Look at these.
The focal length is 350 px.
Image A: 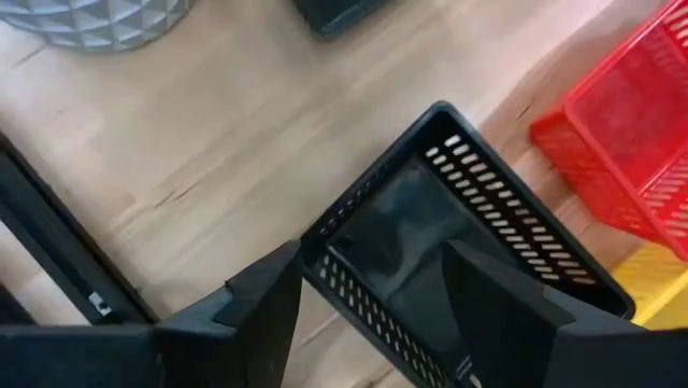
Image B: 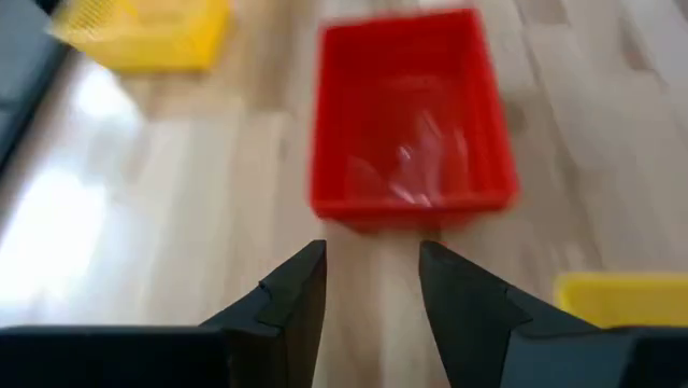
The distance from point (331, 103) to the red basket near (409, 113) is 2.9 inches.
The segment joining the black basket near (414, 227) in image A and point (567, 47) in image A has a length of 7.2 inches.
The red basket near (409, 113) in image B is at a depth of 12.2 inches.
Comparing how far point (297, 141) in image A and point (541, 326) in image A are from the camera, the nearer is point (541, 326) in image A.
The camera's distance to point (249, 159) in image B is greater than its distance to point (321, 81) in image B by 2.6 inches.
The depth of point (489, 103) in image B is 9.0 inches.
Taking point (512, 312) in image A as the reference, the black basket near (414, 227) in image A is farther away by 6.7 inches.
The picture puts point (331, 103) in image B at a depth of 10.9 inches.
